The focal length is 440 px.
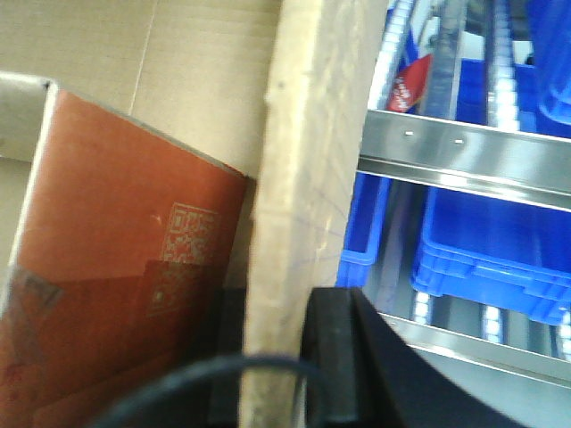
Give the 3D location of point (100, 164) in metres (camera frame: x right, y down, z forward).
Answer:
(-0.042, -0.008, 0.100)

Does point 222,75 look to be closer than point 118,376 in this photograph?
No

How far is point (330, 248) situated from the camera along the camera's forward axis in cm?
13.7

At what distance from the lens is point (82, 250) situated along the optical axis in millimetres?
97

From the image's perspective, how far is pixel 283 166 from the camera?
7.4cm

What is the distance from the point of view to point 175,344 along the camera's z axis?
0.516ft

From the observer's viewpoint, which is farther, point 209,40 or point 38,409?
point 209,40

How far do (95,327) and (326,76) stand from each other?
82 mm

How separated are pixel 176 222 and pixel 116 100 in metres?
0.191

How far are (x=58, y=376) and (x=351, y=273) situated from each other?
35.60 inches

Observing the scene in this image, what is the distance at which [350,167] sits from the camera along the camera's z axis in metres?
0.167

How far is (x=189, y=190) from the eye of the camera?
14.2 centimetres

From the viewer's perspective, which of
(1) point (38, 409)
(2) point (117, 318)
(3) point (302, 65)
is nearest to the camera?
(3) point (302, 65)

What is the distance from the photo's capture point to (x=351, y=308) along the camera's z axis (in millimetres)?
101

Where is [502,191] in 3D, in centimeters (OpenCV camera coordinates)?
(26.5, -1.1, 54.3)

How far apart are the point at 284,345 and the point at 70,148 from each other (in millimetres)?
57

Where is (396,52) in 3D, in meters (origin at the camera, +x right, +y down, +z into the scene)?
(0.165, -0.222, 0.663)

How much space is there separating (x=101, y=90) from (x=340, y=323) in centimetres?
27.2

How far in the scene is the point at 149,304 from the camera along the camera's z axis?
135 mm

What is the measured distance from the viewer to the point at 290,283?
8.0 cm

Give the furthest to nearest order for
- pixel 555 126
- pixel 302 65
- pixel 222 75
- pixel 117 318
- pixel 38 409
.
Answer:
pixel 555 126, pixel 222 75, pixel 117 318, pixel 38 409, pixel 302 65
